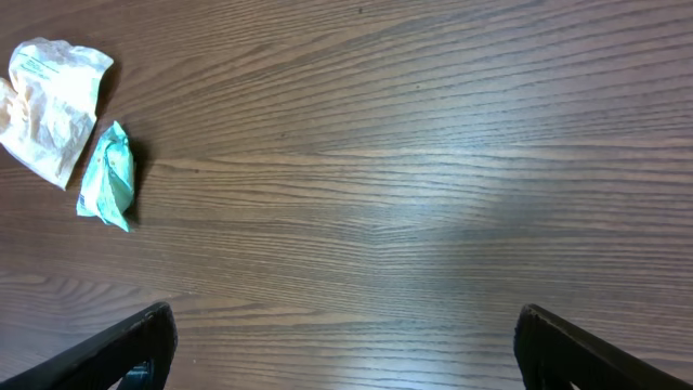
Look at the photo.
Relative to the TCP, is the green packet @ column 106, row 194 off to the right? No
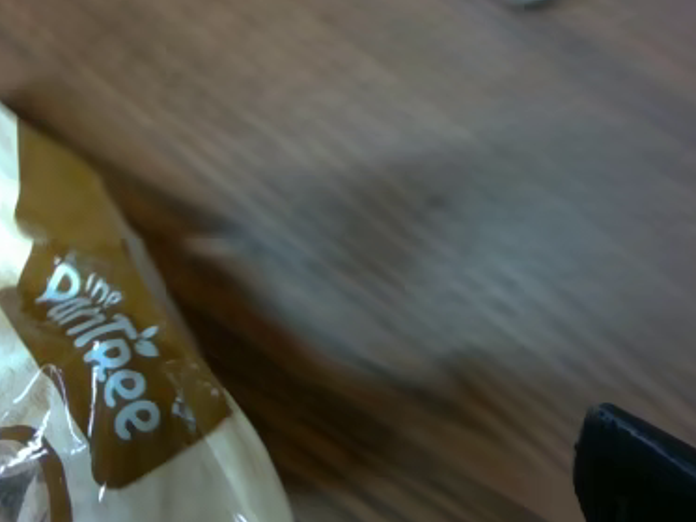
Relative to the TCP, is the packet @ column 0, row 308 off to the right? No
